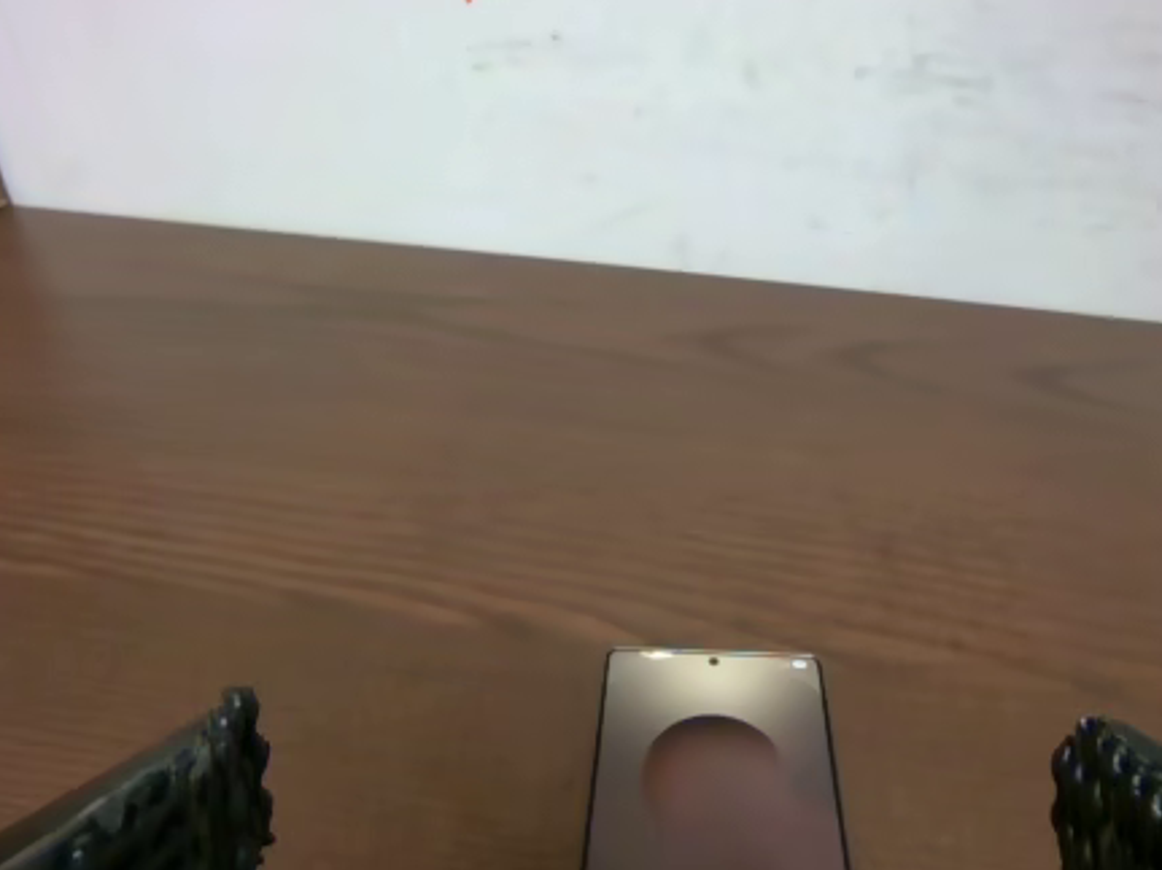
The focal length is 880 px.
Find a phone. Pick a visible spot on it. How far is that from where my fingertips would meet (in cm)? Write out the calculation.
Where the fingertips would meet: at (680, 766), depth ≈ 9.5 cm
Phone: at (715, 860), depth ≈ 25.6 cm
Forward = object depth − fingertip depth = 25.6 − 9.5 = 16.1 cm
Right of the fingertips ≈ 0.9 cm
Down from the fingertips ≈ 8.5 cm
Total distance = √(forward² + right² + down²) = √(16.1² + 0.9² + 8.5²) = 18.2 cm
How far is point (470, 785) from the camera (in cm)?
27.3
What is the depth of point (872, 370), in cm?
51.7
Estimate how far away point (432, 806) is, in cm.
26.6
